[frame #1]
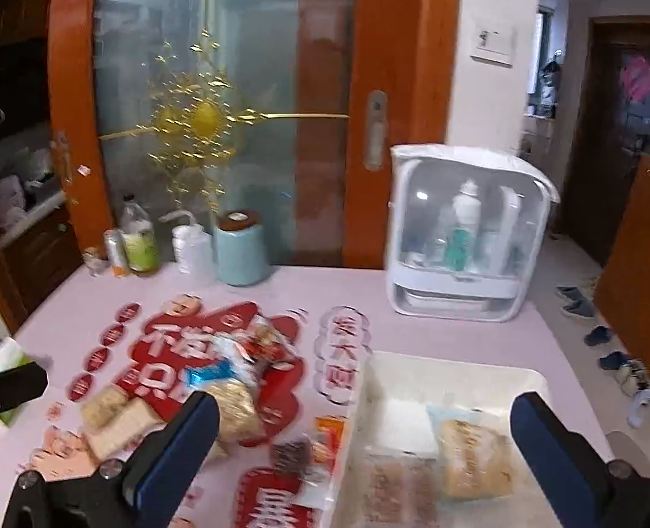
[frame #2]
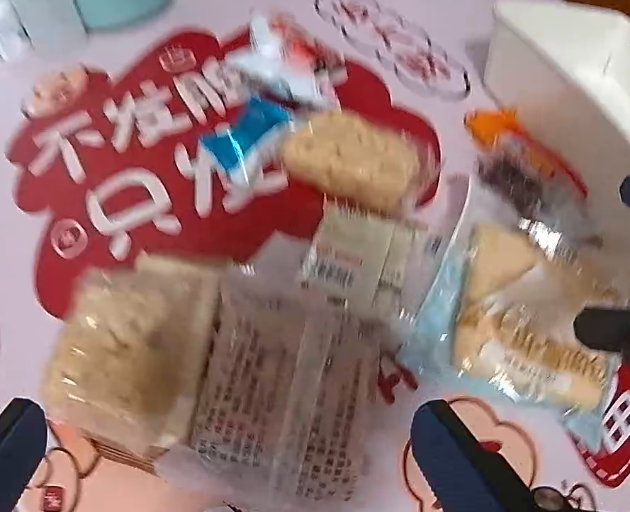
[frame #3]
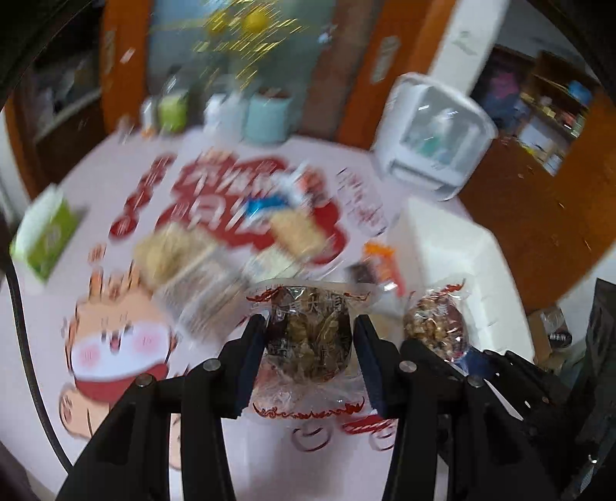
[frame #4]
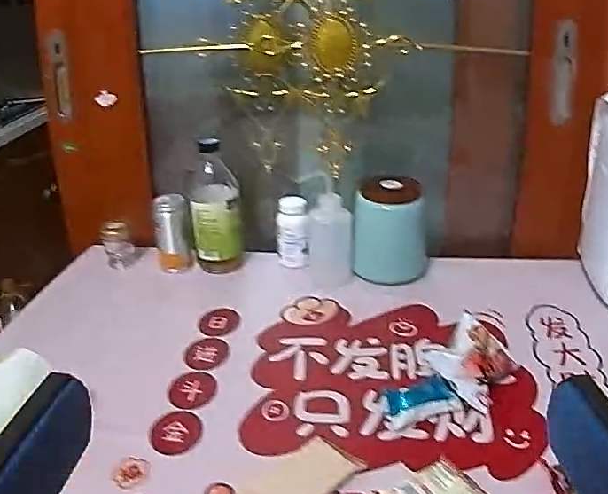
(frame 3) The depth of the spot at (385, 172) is 54.9 centimetres.
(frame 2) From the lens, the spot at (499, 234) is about 25.5 centimetres away.
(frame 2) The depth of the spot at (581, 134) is 27.3 centimetres.
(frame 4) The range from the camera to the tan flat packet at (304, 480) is 47.0 centimetres.
